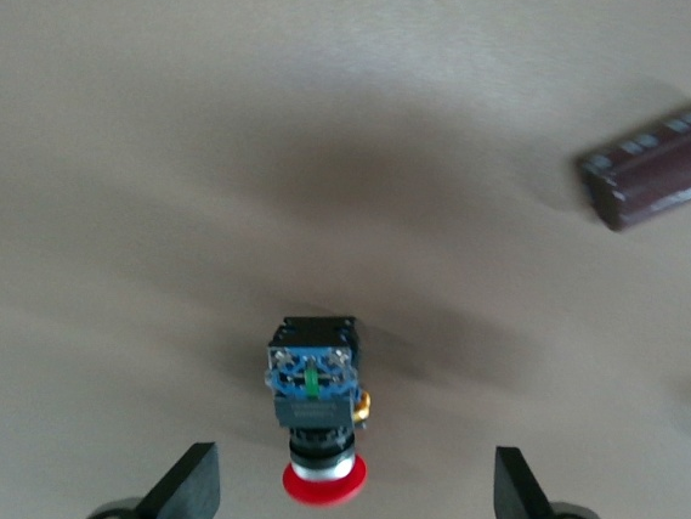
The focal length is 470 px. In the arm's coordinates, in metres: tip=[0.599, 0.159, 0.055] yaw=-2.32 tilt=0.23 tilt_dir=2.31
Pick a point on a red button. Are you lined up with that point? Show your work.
Red button: pixel (316, 411)
Going straight down, the gripper lands at: (369, 369)
Offset right in the image ≈ -0.021 m
Offset up in the image ≈ -0.004 m
Image right, in the arm's axes = (cos(yaw), sin(yaw)) = (cos(-2.32), sin(-2.32)) = (-0.681, -0.732)
Image up, in the arm's axes = (-sin(yaw), cos(yaw)) = (0.732, -0.681)
Move = offset right · image right + offset up · image up = -0.021 · (-0.681, -0.732) + (-0.004) · (0.732, -0.681) = (0.011, 0.018) m
New position = tip + move = (0.599, 0.159) + (0.011, 0.018) = (0.610, 0.177) m
Distance to move = √(0.011² + 0.018²) = 0.021 m
Lined up (within 0.02 m)? 0.021 ≥ 0.02, so no
